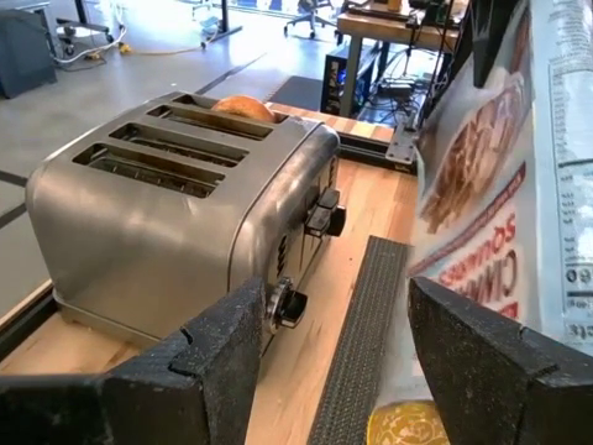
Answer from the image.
From the viewpoint, the point at (x=4, y=278) is farther than the point at (x=581, y=48) by approximately 1.36 m.
From the viewpoint, the point at (x=121, y=72) is farther than the point at (x=519, y=68) by approximately 3.10 m.
From the viewpoint, the point at (x=172, y=64) is farther than the point at (x=5, y=68) by approximately 0.84 m.
The straight-line distance between the point at (x=581, y=48) and the point at (x=519, y=68) is 0.05 m.
The z-distance from the camera to the point at (x=355, y=141) is 0.80 m.
